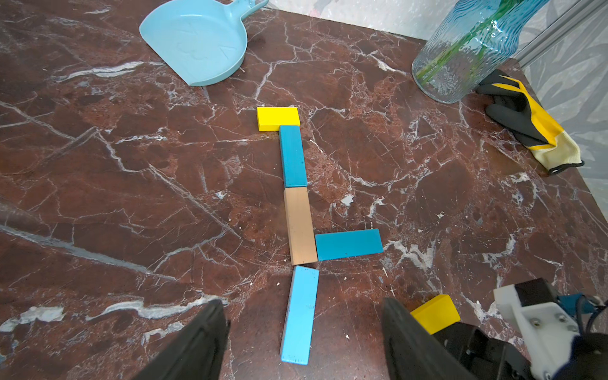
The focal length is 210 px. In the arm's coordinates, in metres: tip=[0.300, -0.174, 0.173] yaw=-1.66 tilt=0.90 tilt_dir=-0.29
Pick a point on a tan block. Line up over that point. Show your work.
Tan block: pixel (302, 247)
Going straight down, the gripper lands at: (266, 296)
Error right in the picture ≈ 0.039 m
Error up in the picture ≈ 0.050 m
Picture right, in the arm's axes = (cos(yaw), sin(yaw)) = (cos(-1.66), sin(-1.66)) = (-0.089, -0.996)
Picture up, in the arm's axes = (-sin(yaw), cos(yaw)) = (0.996, -0.089)
Move = error right × picture right + error up × picture up = 0.039 × (-0.089, -0.996) + 0.050 × (0.996, -0.089) = (0.046, -0.043) m
Goal = tip + move = (0.300, -0.174) + (0.046, -0.043) = (0.346, -0.217) m
Distance to move = √(0.046² + (-0.043)²) = 0.063 m
Lined up to begin with (within 0.02 m)? 0.063 ≥ 0.02, so no
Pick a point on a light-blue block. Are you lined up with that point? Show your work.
Light-blue block: pixel (305, 281)
Going straight down, the gripper lands at: (266, 296)
Error right in the picture ≈ 0.041 m
Error up in the picture ≈ 0.014 m
Picture right, in the arm's axes = (cos(yaw), sin(yaw)) = (cos(-1.66), sin(-1.66)) = (-0.089, -0.996)
Picture up, in the arm's axes = (-sin(yaw), cos(yaw)) = (0.996, -0.089)
Move = error right × picture right + error up × picture up = 0.041 × (-0.089, -0.996) + 0.014 × (0.996, -0.089) = (0.010, -0.042) m
Goal = tip + move = (0.300, -0.174) + (0.010, -0.042) = (0.310, -0.216) m
Distance to move = √(0.010² + (-0.042)²) = 0.043 m
Lined up (within 0.02 m)? 0.043 ≥ 0.02, so no
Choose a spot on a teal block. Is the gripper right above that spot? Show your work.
Teal block: pixel (292, 151)
Going straight down, the gripper lands at: (266, 296)
Error right in the picture ≈ 0.023 m
Error up in the picture ≈ 0.172 m
Picture right, in the arm's axes = (cos(yaw), sin(yaw)) = (cos(-1.66), sin(-1.66)) = (-0.089, -0.996)
Picture up, in the arm's axes = (-sin(yaw), cos(yaw)) = (0.996, -0.089)
Move = error right × picture right + error up × picture up = 0.023 × (-0.089, -0.996) + 0.172 × (0.996, -0.089) = (0.169, -0.038) m
Goal = tip + move = (0.300, -0.174) + (0.169, -0.038) = (0.469, -0.212) m
Distance to move = √(0.169² + (-0.038)²) = 0.173 m
Lined up (within 0.02 m)? 0.173 ≥ 0.02, so no
